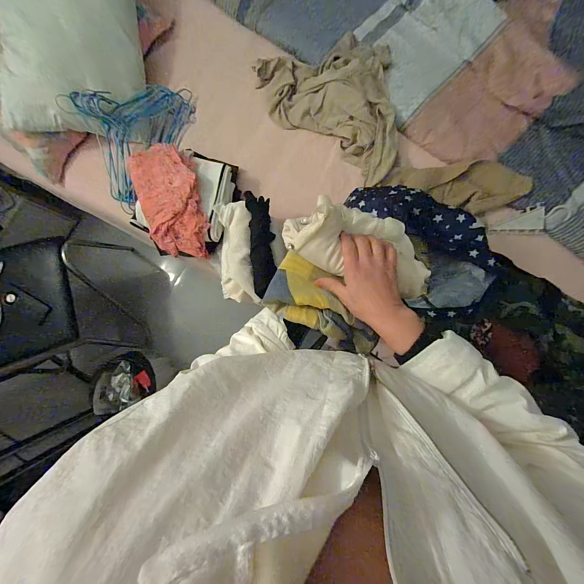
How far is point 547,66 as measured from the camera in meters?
0.796

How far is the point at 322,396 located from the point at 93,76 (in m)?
1.016

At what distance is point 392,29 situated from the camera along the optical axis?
0.841 metres

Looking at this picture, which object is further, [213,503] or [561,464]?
[561,464]

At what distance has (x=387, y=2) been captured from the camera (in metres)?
0.833

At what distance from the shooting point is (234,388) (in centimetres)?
24.8

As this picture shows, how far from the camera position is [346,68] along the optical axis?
79.5 centimetres

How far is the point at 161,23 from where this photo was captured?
31.83 inches

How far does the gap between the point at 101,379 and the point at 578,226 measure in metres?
1.756

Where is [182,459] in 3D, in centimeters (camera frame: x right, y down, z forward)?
(-7.3, 11.3, 17.6)

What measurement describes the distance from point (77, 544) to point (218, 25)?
4.022 ft

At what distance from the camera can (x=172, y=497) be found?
0.504ft

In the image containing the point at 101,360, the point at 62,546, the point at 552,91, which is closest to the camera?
the point at 62,546

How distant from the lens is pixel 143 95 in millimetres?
804

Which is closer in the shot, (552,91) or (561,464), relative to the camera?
(561,464)

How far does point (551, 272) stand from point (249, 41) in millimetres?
1273

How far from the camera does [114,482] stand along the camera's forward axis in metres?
0.157

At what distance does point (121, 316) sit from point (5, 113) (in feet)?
2.462

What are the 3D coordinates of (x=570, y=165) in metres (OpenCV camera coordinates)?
(0.880, -0.399, 0.829)

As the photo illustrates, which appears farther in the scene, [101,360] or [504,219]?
[101,360]

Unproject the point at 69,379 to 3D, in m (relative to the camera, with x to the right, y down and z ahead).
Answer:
(-0.834, 0.328, 0.985)

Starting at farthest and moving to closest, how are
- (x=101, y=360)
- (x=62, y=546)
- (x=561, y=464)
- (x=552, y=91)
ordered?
(x=101, y=360) > (x=552, y=91) > (x=561, y=464) > (x=62, y=546)

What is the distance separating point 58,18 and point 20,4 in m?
0.074
